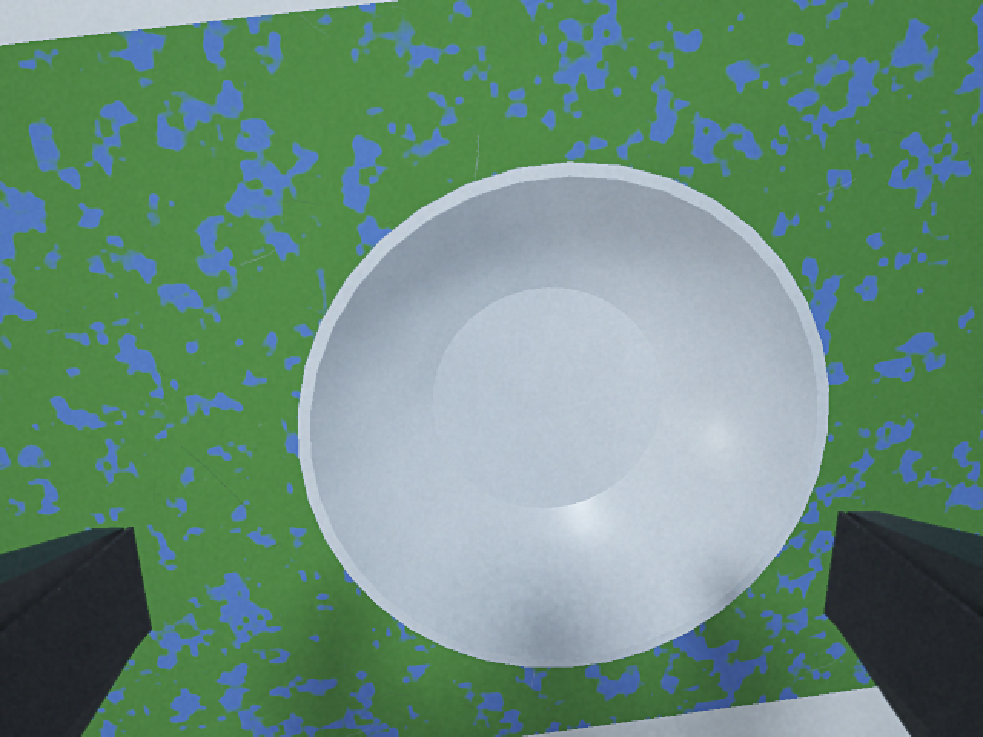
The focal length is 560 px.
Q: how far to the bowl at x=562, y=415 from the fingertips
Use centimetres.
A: 10 cm
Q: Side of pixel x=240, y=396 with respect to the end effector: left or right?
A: Left
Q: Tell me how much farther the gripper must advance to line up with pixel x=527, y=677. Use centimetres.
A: 10 cm
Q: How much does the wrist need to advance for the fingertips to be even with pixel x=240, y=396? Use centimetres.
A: 10 cm
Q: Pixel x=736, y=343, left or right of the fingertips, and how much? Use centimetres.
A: 7 cm right
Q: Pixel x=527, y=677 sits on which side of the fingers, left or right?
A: Right
